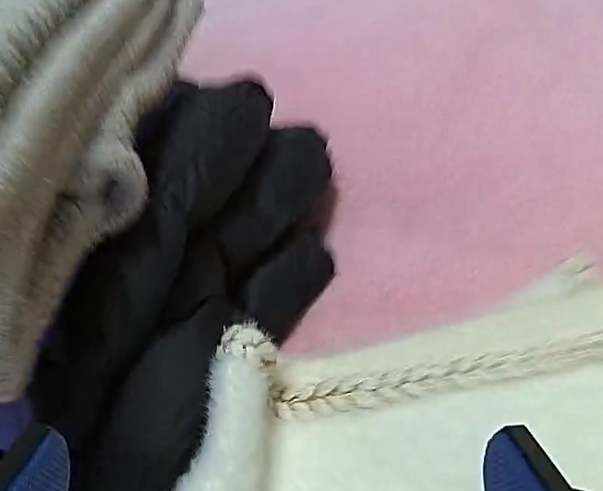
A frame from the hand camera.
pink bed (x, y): <550, 68>
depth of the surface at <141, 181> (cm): 21.1
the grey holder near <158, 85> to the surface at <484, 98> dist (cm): not in frame
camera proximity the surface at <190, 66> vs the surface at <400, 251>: surface at <400, 251>
